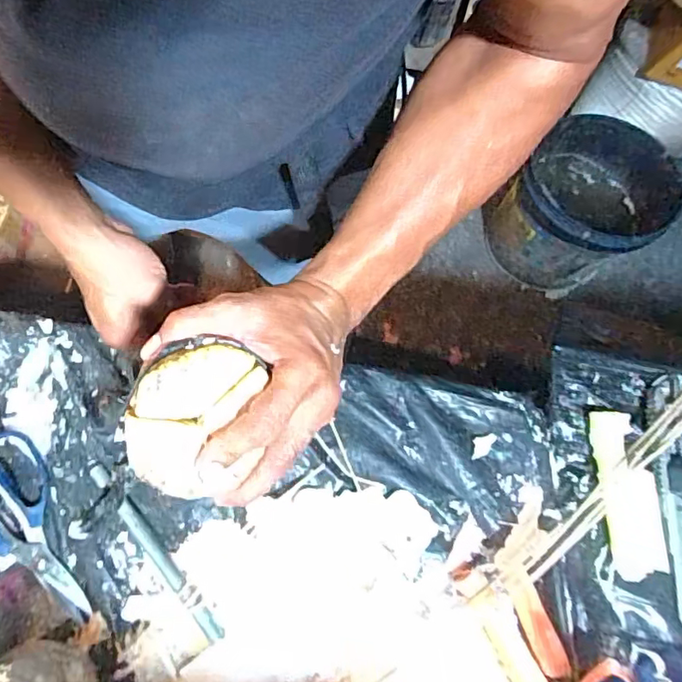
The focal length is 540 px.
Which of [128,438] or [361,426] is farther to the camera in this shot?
[361,426]

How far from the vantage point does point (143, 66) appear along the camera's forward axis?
0.240 m

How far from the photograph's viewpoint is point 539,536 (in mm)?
496

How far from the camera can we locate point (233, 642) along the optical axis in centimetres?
44.1

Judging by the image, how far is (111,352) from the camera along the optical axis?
1.595 feet

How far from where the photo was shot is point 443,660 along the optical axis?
0.458 meters

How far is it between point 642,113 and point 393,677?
133.2 cm

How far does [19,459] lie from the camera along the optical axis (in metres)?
0.461

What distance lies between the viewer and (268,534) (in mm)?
472

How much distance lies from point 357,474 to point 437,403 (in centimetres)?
9.4

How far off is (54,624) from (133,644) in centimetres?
6.4

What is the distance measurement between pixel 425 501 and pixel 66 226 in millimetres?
366

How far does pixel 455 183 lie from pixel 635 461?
0.303 meters

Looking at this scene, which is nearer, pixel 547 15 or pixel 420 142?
pixel 547 15

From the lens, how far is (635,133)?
1.182 m

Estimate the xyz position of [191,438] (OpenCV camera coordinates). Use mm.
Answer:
(-87, 53, 314)

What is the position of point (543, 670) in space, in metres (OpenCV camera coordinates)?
(0.143, 0.234, 0.469)

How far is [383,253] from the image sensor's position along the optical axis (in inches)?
14.25

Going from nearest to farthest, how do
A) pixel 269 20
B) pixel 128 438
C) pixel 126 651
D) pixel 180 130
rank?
1. pixel 269 20
2. pixel 180 130
3. pixel 128 438
4. pixel 126 651

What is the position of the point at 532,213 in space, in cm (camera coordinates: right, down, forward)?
(37.1, -26.0, 110.0)

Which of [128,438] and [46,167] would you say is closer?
[128,438]

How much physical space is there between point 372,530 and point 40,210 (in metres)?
0.365

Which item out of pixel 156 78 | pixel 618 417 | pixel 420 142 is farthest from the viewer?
pixel 618 417
